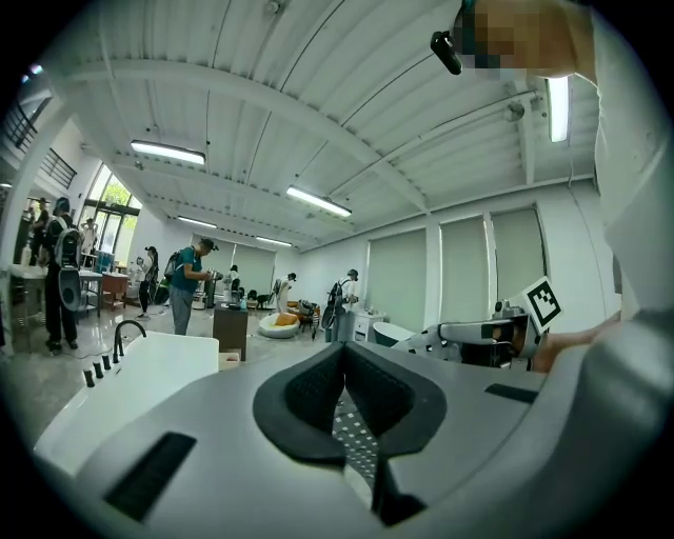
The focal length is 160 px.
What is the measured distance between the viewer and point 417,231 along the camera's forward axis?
3.095 metres

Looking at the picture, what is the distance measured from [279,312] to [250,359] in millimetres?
2169

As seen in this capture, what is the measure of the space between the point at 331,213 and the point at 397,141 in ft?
7.263

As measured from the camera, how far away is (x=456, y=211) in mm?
2444

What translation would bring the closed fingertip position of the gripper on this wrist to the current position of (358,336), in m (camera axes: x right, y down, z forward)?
(0.382, 1.418, 2.976)

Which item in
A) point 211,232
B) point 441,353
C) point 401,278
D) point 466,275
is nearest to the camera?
point 441,353

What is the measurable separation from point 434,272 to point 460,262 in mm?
495

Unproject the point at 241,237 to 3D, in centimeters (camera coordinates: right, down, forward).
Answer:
(-328.9, -93.0, 480.0)

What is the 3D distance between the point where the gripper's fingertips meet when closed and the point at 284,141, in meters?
2.396

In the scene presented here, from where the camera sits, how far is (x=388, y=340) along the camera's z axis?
2261 mm

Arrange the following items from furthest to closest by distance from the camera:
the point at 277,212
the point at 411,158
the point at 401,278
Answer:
1. the point at 277,212
2. the point at 401,278
3. the point at 411,158

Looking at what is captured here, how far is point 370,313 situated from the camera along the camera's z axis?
10.188 feet

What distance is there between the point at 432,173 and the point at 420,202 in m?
0.605

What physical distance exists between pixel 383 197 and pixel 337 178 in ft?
3.167

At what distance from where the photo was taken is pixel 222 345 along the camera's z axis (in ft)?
5.811

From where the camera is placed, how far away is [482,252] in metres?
2.088

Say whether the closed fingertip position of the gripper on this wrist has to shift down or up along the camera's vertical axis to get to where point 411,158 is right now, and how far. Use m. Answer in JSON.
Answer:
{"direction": "up", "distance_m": 1.530}

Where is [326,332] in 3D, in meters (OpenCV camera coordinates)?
(-0.278, 1.482, 3.326)

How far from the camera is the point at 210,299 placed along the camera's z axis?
4321 mm

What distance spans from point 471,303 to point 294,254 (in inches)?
214.19

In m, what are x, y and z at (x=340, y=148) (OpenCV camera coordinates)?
(0.013, -1.519, 1.803)

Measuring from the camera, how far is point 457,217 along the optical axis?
241.8 centimetres

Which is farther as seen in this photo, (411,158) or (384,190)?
(384,190)

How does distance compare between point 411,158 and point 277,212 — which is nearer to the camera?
point 411,158

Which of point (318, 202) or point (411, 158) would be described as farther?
point (318, 202)

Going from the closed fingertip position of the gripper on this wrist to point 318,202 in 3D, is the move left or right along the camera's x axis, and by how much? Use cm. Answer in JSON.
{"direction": "left", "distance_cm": 35.9}

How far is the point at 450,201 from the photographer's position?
2362 millimetres
